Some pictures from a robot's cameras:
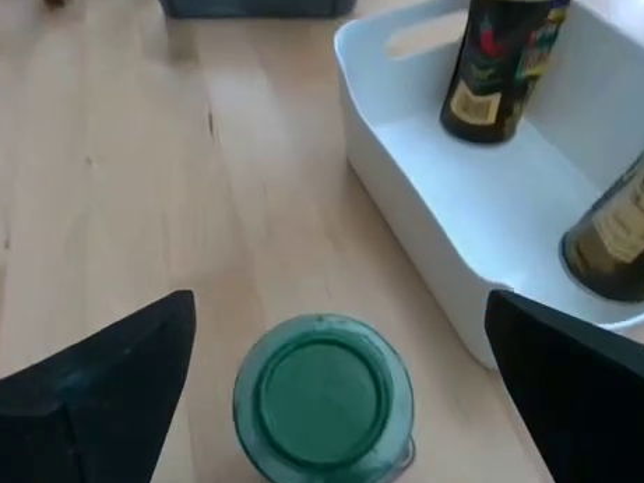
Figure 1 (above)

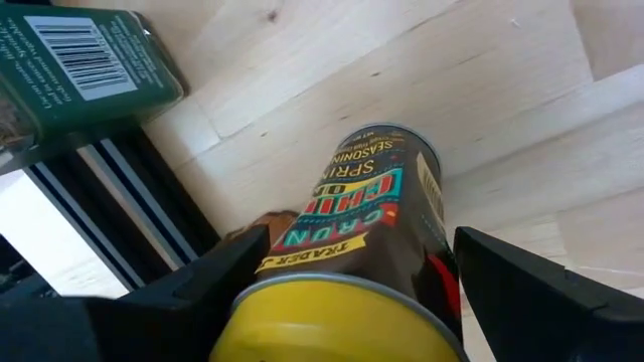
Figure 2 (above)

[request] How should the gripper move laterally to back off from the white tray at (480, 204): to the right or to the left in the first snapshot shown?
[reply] left
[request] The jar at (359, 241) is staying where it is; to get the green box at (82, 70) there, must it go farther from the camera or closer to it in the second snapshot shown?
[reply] closer
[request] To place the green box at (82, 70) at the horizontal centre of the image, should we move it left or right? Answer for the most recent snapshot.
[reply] right
